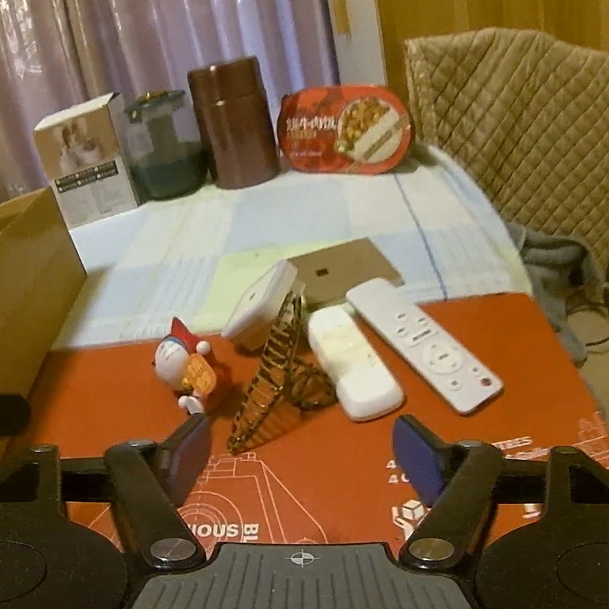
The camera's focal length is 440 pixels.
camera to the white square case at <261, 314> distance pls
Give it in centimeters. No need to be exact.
~31 centimeters

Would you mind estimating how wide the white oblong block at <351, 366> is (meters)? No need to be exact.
~0.04 meters

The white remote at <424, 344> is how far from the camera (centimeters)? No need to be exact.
~30 centimeters

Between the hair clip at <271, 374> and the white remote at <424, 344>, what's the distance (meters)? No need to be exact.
~0.11 meters

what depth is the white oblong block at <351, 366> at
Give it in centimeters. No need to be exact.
~30 centimeters

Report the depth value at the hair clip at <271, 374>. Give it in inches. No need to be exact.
~11 inches

